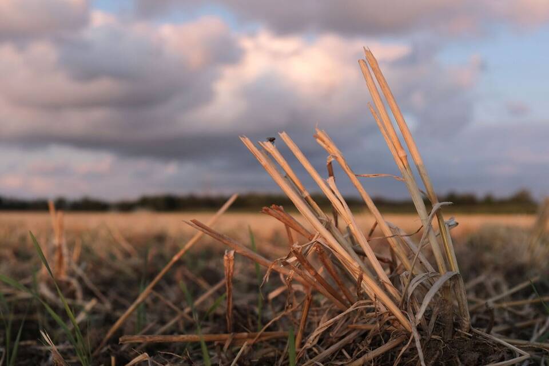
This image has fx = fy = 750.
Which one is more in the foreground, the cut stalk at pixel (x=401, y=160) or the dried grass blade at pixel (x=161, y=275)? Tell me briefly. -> the cut stalk
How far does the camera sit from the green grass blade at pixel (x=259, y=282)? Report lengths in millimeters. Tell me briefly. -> Around 438 millimetres.
